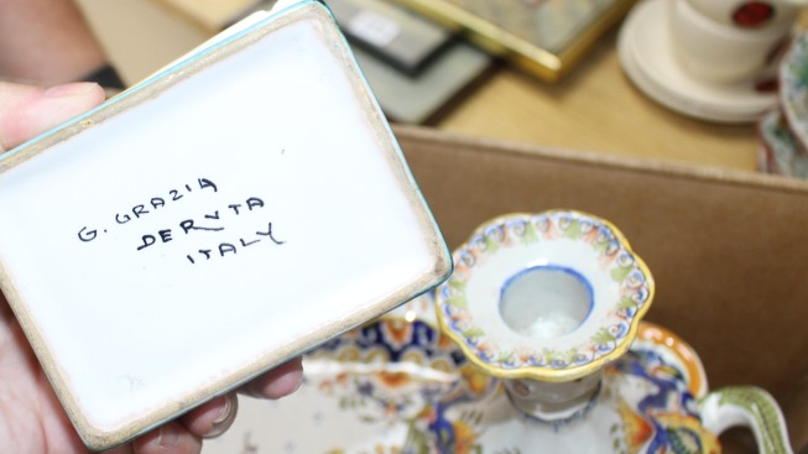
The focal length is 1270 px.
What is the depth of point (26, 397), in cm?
66.3
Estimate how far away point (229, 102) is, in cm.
54.4
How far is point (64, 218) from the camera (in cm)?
55.7
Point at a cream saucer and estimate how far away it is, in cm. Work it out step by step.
Position in the image: (671, 76)
Endpoints: (621, 26), (751, 121)
Size in the image = √((751 − 621)² + (121 − 26)²) = 161 px
Real size ≈ 11.0 cm
Distance = focal length × real size / size in the image = 1270 × 11.0 / 161 = 86.8 cm
